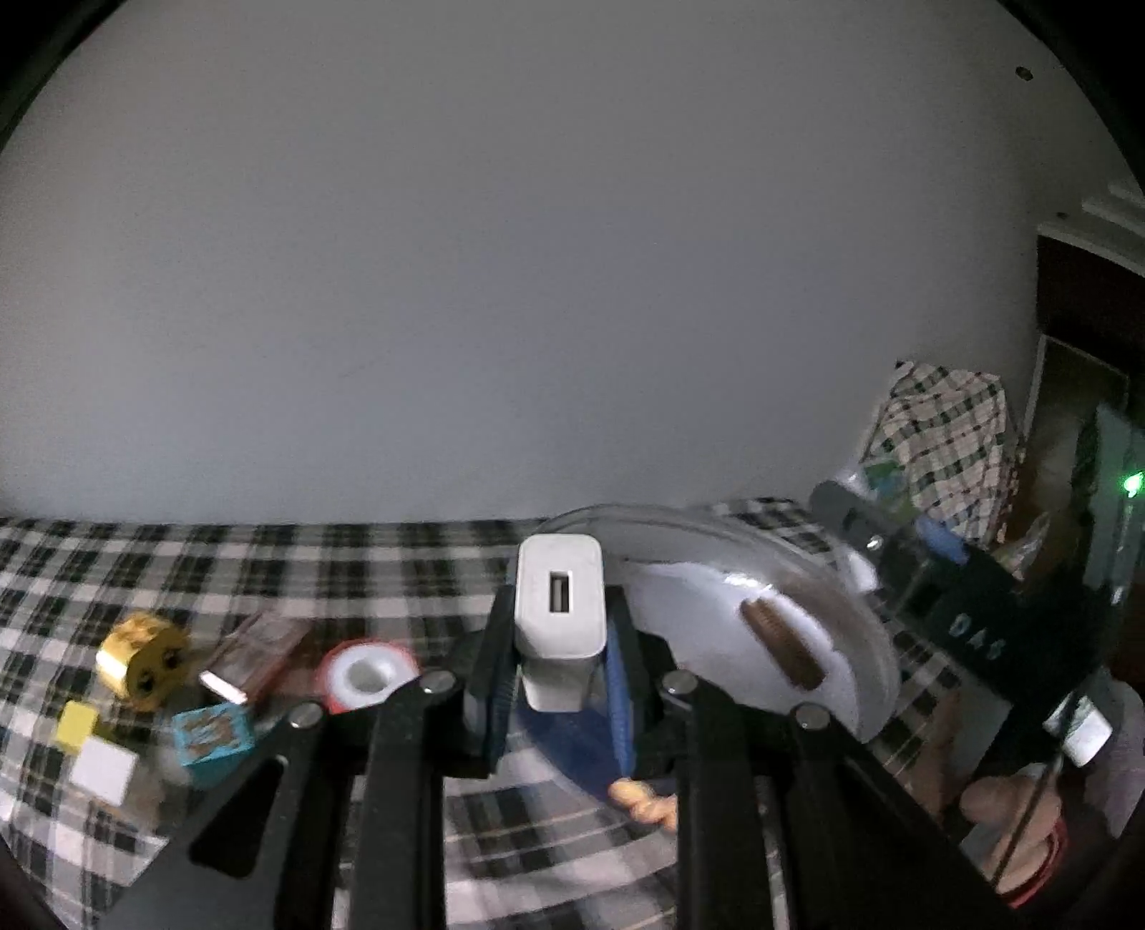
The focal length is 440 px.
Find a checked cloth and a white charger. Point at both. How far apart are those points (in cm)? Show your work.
Checked cloth: at (534, 853), depth ≈ 14.9 cm
White charger: at (558, 612), depth ≈ 11.0 cm
Gap in the image plane ≈ 13.6 cm
Depth gap = 14.9 - 11.0 = 3.9 cm
Total distance = √(gap in the image plane² + depth gap²) = √(13.6² + 3.9²) = 14.1 cm
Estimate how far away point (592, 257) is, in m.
0.36
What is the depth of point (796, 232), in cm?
42.8
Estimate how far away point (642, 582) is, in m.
0.37
